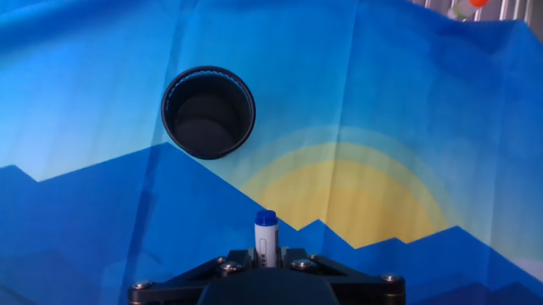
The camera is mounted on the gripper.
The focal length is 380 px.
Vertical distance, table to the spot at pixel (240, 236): 0.0 cm.
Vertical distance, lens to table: 46.1 cm.
